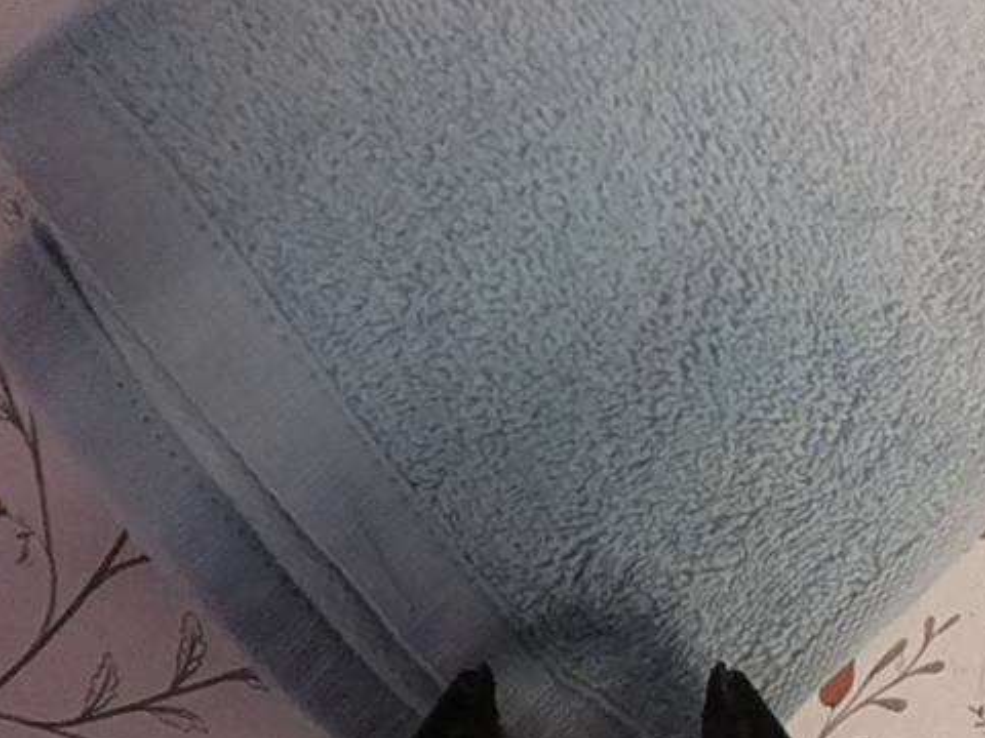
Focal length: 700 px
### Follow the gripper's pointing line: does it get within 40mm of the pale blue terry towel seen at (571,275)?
no

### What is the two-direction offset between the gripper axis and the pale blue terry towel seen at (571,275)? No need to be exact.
left by 4mm, then up by 55mm

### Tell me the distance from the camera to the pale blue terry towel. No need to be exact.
94mm

